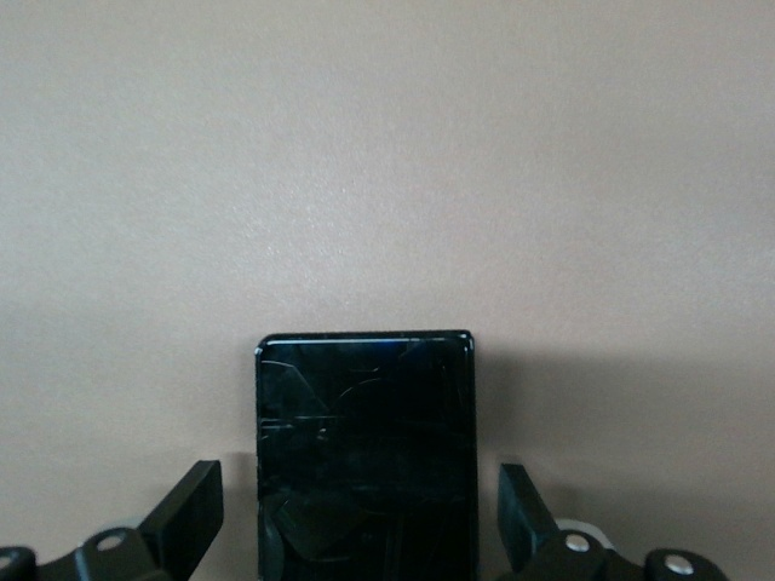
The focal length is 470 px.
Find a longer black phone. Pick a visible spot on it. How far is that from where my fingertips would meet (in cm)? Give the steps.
Where the fingertips would meet: pixel (361, 473), depth ≈ 16.4 cm
Longer black phone: pixel (367, 429), depth ≈ 13.8 cm
Ahead = object depth − fingertip depth = 13.8 − 16.4 = -2.6 cm
Right of the fingertips ≈ 0.3 cm
Down from the fingertips ≈ -2.3 cm
Straight-line distance = √(ahead² + right² + down²) = √((-2.6)² + 0.3² + (-2.3)²) = 3.5 cm
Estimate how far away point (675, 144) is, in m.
0.158
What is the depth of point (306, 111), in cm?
15.9
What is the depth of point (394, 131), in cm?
15.8
